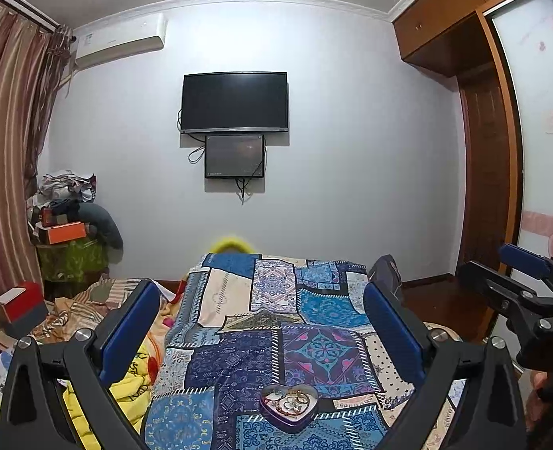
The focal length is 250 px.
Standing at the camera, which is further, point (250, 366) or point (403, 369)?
point (250, 366)

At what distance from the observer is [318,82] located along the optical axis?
1.574 metres

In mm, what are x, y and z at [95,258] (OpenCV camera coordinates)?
(-1269, 255, 1372)

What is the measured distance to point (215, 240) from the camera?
170.3 cm

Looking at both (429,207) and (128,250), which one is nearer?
(128,250)

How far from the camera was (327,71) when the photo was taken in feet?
5.134

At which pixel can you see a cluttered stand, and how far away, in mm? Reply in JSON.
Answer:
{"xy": [68, 235], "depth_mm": 1124}

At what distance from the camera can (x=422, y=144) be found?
174.5 cm

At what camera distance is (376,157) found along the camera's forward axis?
1.718 m

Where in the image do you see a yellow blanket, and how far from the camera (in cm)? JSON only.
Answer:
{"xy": [130, 382], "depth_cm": 41.0}

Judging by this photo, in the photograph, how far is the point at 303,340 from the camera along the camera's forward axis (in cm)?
52.7

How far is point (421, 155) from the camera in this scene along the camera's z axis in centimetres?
176.0

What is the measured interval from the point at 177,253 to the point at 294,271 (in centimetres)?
104.5

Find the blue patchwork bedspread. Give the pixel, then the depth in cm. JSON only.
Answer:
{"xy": [245, 354], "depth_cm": 47.1}

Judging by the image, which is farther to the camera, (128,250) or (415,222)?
(415,222)

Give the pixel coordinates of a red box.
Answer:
(19, 303)

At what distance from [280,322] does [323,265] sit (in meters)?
0.509

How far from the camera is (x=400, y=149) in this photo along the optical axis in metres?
1.731

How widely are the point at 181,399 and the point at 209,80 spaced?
172.5cm

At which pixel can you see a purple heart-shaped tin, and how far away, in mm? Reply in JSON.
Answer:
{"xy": [288, 405], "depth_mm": 324}

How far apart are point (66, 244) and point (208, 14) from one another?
2.001m

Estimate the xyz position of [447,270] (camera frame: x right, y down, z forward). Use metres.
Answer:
(1.752, 0.485, 2.025)
